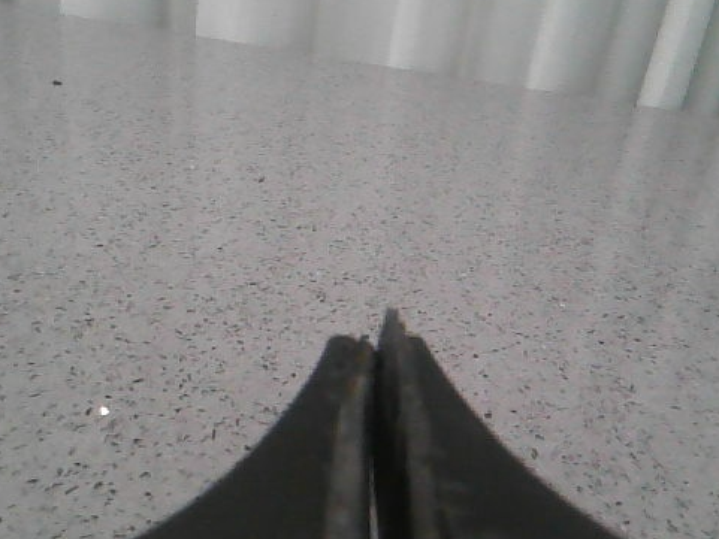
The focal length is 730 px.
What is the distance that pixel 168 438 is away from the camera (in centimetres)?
21.8

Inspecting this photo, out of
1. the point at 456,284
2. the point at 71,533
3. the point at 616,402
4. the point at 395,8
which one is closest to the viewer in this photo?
the point at 71,533

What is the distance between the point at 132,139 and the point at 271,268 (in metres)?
0.166

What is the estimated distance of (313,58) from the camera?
0.678 m

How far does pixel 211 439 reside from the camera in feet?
0.720

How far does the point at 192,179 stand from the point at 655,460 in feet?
0.850

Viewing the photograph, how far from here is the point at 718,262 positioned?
0.381 metres

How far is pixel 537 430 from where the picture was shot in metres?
0.242

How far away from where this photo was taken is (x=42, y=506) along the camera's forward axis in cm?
19.2

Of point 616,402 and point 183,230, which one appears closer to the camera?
point 616,402

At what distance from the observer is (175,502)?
0.197 m

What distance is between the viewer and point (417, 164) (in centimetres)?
45.4

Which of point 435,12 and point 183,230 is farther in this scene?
point 435,12

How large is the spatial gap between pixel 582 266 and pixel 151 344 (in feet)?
0.677

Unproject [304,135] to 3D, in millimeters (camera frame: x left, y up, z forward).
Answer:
(36, 88, 478)

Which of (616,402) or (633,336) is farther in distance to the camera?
(633,336)

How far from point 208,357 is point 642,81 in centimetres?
57.9

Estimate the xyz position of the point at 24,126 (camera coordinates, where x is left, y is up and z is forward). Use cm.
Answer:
(19.2, 8.3, 42.4)

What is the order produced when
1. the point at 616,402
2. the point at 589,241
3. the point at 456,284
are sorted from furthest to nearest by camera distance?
the point at 589,241
the point at 456,284
the point at 616,402

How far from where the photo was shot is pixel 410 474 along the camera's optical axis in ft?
0.273

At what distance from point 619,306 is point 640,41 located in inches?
17.56

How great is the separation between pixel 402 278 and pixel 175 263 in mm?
96

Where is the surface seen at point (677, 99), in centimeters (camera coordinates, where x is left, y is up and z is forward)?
(-30.2, 16.1, 68.2)
